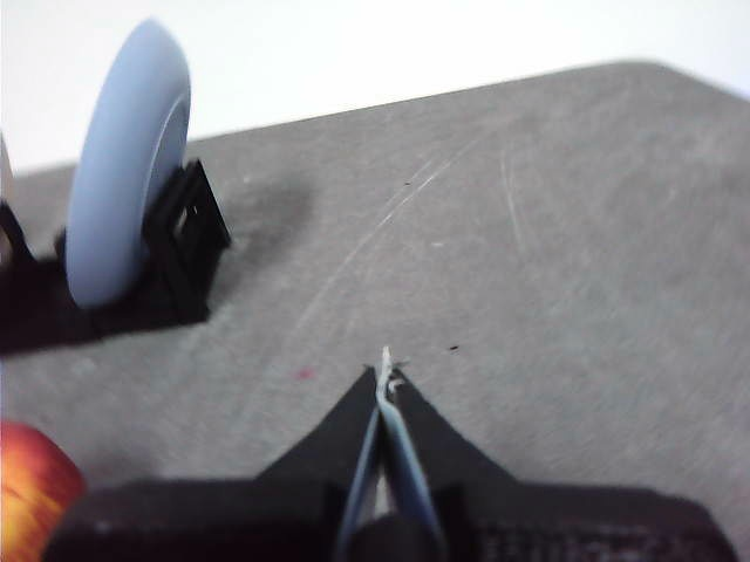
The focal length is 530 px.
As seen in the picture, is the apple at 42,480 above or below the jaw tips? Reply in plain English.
In the picture, the apple at 42,480 is below the jaw tips.
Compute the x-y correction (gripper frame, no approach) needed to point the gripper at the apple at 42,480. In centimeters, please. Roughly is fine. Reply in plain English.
Aligning the claw with the apple at 42,480 in the end effector's frame takes 14 cm to the left and 8 cm down.
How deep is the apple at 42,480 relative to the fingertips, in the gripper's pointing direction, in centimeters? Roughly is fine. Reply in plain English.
The gripper's remaining advance to be level with the apple at 42,480 is 5 cm.
